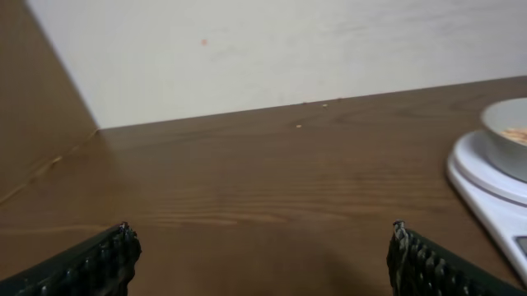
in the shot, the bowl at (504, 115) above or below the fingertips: above
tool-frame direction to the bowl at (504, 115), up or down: down
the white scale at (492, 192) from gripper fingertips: 28 centimetres
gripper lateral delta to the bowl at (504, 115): right: 27 centimetres
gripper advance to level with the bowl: 22 centimetres
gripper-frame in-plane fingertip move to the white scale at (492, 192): right: 22 centimetres; down: 8 centimetres
